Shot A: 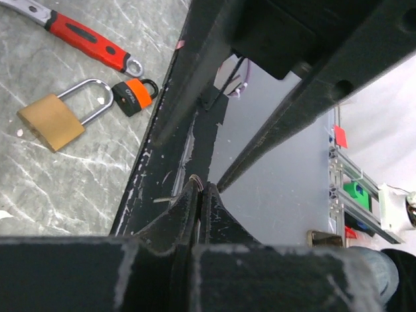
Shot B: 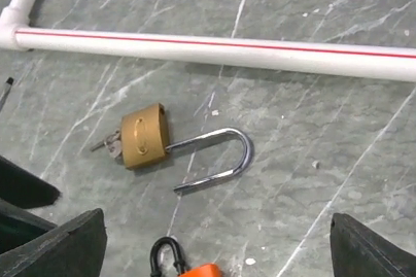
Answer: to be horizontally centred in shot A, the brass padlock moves right.
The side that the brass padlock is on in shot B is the left.
